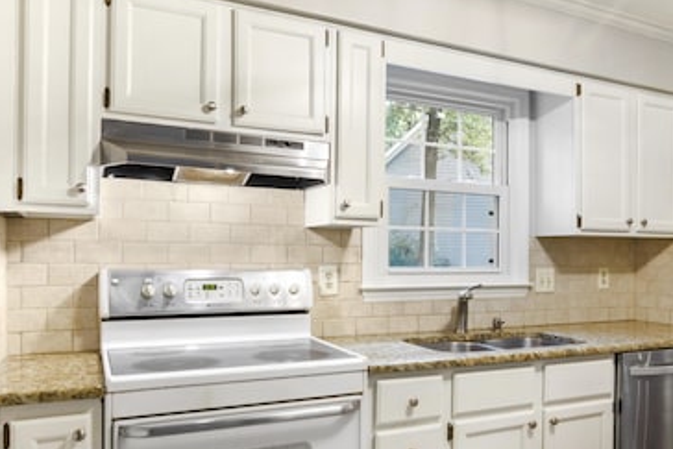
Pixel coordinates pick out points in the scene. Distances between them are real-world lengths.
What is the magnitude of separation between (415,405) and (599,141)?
1695mm

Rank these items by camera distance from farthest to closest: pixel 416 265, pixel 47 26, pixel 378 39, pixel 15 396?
pixel 416 265, pixel 378 39, pixel 47 26, pixel 15 396

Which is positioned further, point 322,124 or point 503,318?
point 503,318

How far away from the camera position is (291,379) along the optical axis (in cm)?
193

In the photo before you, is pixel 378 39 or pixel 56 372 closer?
pixel 56 372

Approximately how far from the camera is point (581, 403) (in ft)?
7.95

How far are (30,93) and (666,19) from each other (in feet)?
9.16

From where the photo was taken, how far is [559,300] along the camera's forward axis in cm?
321

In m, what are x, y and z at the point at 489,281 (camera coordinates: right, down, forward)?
(0.78, 0.29, 3.09)

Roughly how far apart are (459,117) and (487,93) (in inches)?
7.3

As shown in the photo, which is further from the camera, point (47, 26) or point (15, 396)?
point (47, 26)

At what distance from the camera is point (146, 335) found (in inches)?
89.7

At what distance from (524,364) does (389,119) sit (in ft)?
4.34

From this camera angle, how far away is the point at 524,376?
232cm

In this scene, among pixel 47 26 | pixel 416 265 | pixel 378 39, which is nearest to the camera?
pixel 47 26

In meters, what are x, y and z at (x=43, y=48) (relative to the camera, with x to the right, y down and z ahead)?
(-0.89, -0.54, 2.11)

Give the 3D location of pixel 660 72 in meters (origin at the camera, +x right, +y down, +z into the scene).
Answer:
(1.71, -0.80, 3.14)

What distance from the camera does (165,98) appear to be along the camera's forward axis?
7.26ft

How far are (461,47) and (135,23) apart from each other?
1285 millimetres

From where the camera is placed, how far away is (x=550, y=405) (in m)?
2.37

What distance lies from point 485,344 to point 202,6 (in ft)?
5.83

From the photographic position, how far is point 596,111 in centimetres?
298

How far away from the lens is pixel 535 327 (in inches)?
121
